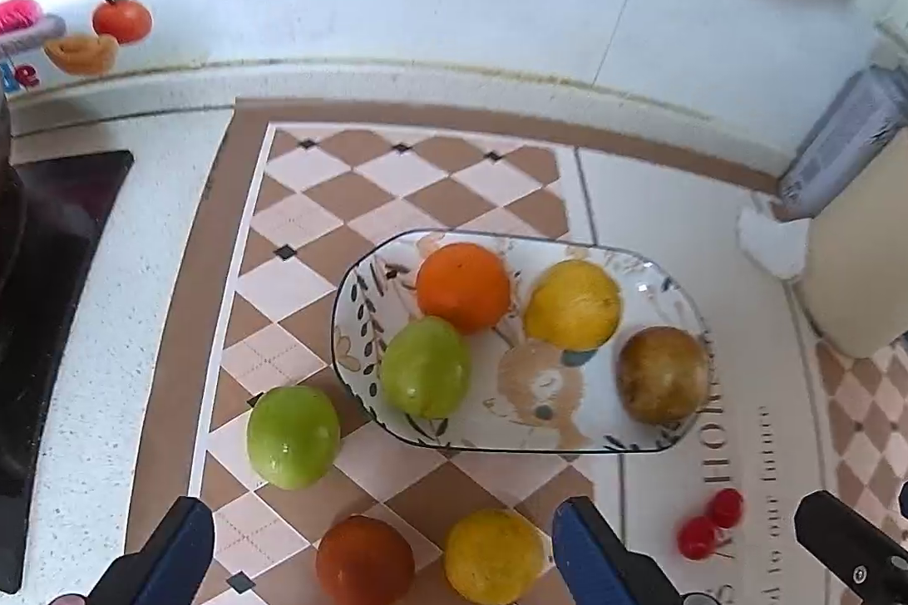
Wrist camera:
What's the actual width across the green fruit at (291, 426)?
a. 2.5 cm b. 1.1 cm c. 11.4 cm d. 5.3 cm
d.

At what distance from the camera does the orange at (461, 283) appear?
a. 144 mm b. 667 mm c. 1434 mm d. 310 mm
d.

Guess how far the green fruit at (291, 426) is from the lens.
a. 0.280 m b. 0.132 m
a.

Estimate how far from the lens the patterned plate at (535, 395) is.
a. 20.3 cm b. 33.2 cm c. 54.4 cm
b.

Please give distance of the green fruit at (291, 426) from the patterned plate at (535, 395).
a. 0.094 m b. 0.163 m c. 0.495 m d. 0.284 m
b.

